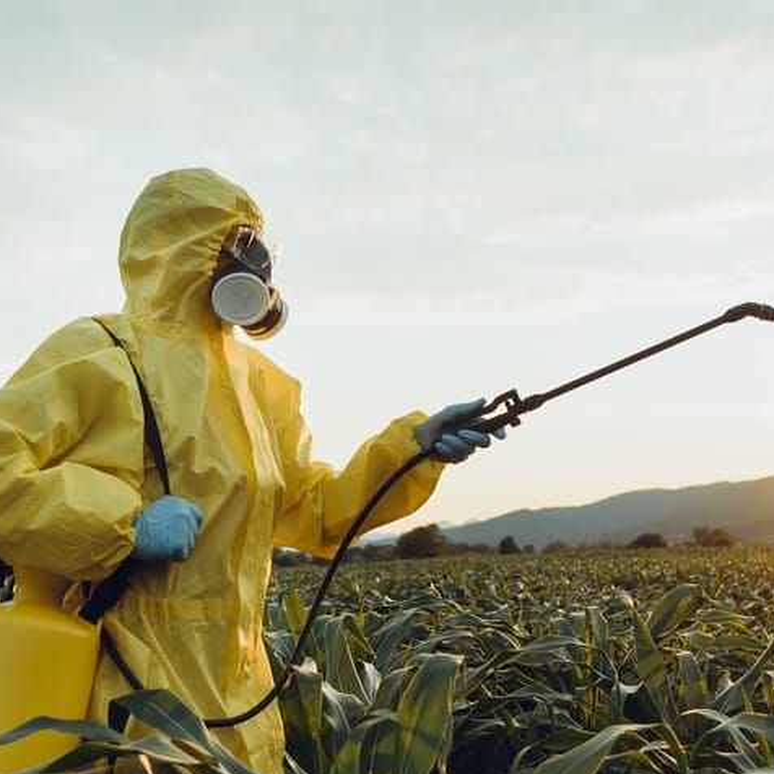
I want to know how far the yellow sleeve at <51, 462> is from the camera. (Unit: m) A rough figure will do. About 2.00 metres.
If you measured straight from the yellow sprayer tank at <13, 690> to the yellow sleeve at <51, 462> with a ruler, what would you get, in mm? Somewhere around 434 millimetres.
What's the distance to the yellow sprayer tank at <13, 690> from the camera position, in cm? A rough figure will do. About 177 centimetres from the camera.
